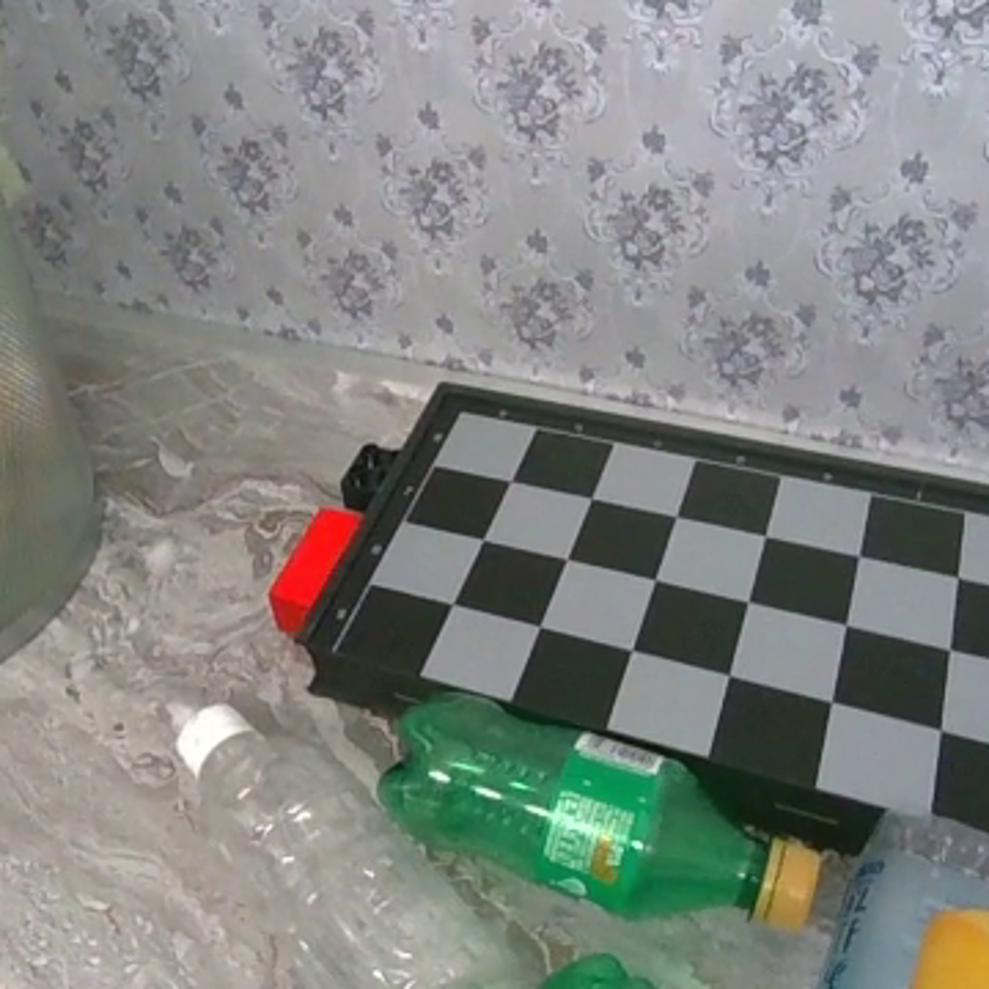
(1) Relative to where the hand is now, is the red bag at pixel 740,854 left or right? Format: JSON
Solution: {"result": null}
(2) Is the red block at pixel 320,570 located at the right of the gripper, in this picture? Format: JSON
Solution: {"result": false}
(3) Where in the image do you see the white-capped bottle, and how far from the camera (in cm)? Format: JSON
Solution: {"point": [292, 844], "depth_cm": 38.4}
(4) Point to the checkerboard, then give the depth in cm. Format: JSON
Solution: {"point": [784, 597], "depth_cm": 45.5}
